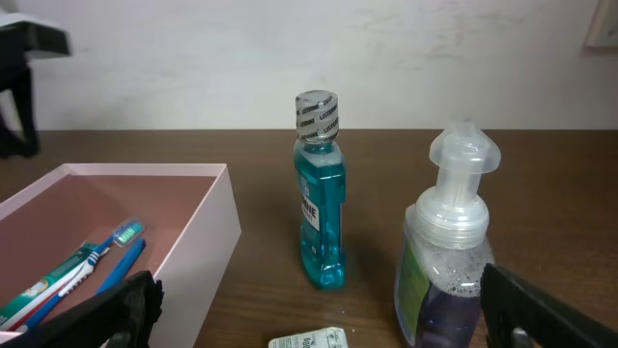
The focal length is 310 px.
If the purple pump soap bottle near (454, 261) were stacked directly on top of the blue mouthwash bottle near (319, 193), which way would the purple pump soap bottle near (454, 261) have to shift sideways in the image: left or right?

left

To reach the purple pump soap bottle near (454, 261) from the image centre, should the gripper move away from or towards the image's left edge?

away from

